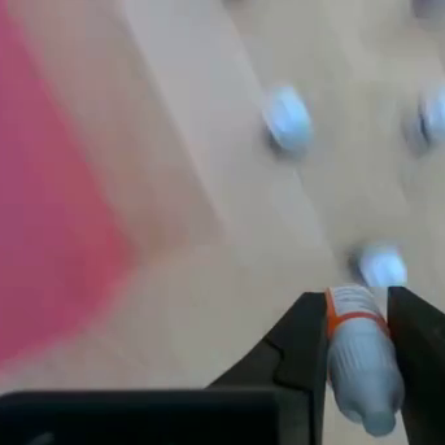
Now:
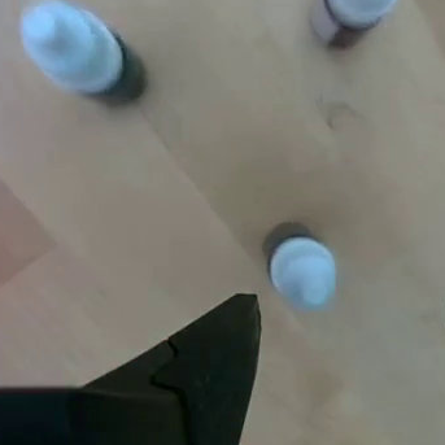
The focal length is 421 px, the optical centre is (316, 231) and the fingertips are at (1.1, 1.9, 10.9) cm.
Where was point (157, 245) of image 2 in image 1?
[281, 248]
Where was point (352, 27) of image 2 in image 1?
[431, 142]
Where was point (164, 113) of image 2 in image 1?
[307, 167]
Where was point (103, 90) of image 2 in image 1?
[291, 148]
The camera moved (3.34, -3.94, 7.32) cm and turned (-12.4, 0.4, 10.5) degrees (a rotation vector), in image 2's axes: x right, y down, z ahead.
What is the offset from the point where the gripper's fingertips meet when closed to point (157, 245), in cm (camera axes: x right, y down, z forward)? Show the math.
Same point in image 1: (281, 248)
Lens distortion: small
Corrected for the turn = (281, 248) rotated by (12.4, -0.4, -10.5) degrees = (273, 163)
Shift in x = 273 - 157 = 116 px
Pixels from centre = 273 - 316 = -43 px
Depth = (focal length * move right - pixels from centre * move ahead) / shift = (421 * 3.34 - (-43) * 7.32) / 116 = (1406.14 - (-314.76)) / 116 = 1720.9 / 116 = 14.8 cm
Right of the camera = (x - centre x) * depth / focal length = (157 - 316) * 14.8 / 421 = -5.6 cm
Down from the camera = (y - centre y) * depth / focal length = (245 - 231) * 14.8 / 421 = 0.5 cm
Offset = (right, down, depth) - fingertips = (-5.6, 0.5, 14.8) - (1.1, 1.9, 10.9) = (-6.7, -1.4, 3.9) cm
If I closed now, would that point be between the fingertips? no
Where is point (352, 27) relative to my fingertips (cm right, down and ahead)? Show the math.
Same point in image 1: (431, 142)
Lens distortion: small
Corrected for the turn = (431, 142) rotated by (12.4, -0.4, -10.5) degrees = (409, 20)
Shift in x = 409 - 352 = 57 px
Pixels from centre = 409 - 316 = 93 px
Depth = (focal length * move right - pixels from centre * move ahead) / shift = (421 * 3.34 - 93 * 7.32) / 57 = (1406.14 - 680.76) / 57 = 725.38 / 57 = 12.7 cm
Right of the camera = (x - centre x) * depth / focal length = (352 - 316) * 12.7 / 421 = 1.1 cm
Down from the camera = (y - centre y) * depth / focal length = (27 - 231) * 12.7 / 421 = -6.2 cm
Offset = (right, down, depth) - fingertips = (1.1, -6.2, 12.7) - (1.1, 1.9, 10.9) = (0.0, -8.1, 1.8) cm
If I closed now, would that point be between the fingertips? no
